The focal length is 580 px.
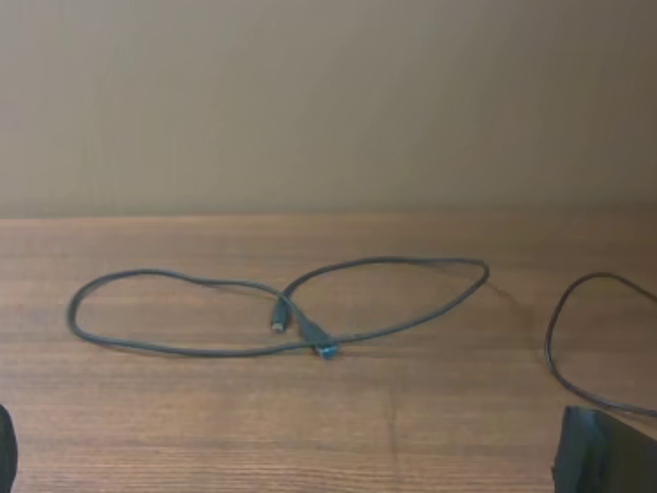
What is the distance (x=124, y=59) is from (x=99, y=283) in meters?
0.228

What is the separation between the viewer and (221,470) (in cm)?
32.1

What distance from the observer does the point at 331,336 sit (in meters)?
0.431

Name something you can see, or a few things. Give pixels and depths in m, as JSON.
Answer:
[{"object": "beige wall", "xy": [265, 52], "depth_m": 0.558}]

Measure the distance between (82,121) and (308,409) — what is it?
0.402 metres

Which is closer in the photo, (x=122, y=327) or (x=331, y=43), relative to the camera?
(x=122, y=327)

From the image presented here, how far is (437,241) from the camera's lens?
56.9cm

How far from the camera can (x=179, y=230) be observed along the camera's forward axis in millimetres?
593

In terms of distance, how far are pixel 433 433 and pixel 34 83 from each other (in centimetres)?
50.5

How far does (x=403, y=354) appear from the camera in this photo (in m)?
0.414

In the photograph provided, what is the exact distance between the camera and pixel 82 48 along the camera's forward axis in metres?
0.548

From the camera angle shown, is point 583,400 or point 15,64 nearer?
point 583,400

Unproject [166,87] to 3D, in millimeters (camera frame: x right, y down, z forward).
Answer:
(-165, -162, 570)

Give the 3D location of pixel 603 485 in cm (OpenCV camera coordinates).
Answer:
(4.0, 3.5, 8.7)

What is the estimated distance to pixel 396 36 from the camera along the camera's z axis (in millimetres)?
557

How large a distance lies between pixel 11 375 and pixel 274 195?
323 millimetres

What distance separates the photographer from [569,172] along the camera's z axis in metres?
0.630

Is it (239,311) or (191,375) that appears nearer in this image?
(191,375)
